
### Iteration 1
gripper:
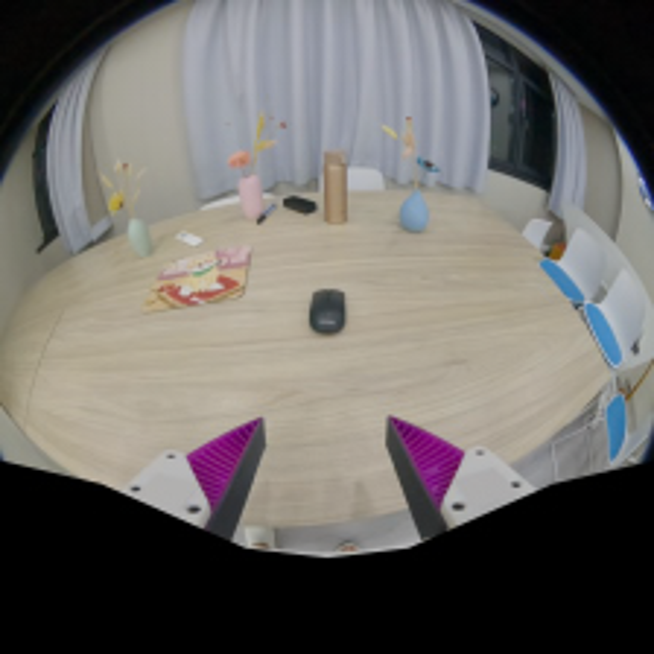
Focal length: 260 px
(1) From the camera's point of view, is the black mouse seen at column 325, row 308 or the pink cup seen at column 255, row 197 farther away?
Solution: The pink cup
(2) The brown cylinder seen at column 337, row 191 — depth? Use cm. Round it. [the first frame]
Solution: 62 cm

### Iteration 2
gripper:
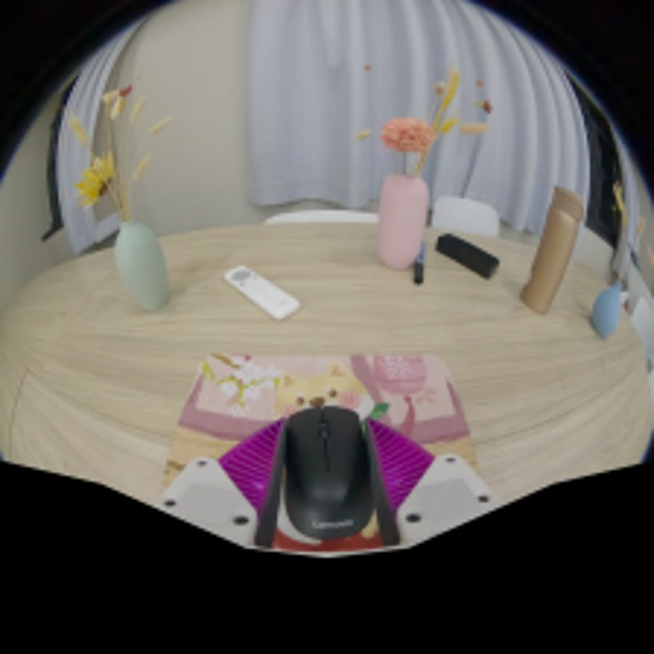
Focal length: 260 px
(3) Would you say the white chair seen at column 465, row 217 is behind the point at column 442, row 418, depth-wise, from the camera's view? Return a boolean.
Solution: True
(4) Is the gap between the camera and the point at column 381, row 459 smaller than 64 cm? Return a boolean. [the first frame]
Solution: True
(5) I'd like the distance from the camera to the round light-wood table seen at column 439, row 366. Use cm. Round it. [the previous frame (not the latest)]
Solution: 37 cm
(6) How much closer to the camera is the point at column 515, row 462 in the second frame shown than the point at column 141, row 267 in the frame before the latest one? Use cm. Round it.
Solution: 44 cm
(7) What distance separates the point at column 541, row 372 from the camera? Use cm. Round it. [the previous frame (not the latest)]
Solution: 35 cm
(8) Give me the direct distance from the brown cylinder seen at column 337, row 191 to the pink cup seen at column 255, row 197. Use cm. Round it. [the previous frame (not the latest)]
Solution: 25 cm
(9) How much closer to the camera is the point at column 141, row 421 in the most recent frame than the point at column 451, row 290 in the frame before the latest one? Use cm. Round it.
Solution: 31 cm
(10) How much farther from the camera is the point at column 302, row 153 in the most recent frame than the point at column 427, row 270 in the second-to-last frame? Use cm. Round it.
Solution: 19 cm
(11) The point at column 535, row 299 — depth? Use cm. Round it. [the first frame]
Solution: 49 cm
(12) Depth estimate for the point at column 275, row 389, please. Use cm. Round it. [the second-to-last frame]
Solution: 35 cm
